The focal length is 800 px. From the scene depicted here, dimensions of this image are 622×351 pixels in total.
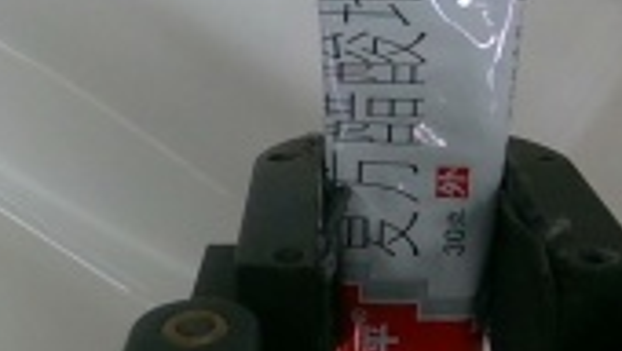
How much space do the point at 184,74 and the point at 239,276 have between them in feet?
0.385

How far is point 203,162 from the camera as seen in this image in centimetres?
19.2

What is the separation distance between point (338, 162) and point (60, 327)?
140 millimetres

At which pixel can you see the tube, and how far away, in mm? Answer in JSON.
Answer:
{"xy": [418, 89], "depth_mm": 85}

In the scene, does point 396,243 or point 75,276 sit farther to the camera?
point 75,276

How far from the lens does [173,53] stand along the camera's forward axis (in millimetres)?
186

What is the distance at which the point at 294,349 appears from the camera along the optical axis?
0.079m

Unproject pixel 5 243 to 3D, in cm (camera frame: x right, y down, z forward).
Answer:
(-7.6, 1.7, 20.2)

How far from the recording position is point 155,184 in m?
0.194

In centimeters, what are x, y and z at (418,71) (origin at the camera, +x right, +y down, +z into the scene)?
(1.2, -1.1, 8.4)

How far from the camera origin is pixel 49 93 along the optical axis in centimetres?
19.1

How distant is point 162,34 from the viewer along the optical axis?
0.185m

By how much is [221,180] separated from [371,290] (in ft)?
0.339

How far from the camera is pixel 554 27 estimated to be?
176 millimetres

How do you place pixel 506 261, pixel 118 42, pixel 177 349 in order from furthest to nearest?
pixel 118 42 > pixel 506 261 > pixel 177 349

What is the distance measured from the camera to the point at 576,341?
0.076m

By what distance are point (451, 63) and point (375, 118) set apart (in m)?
0.010
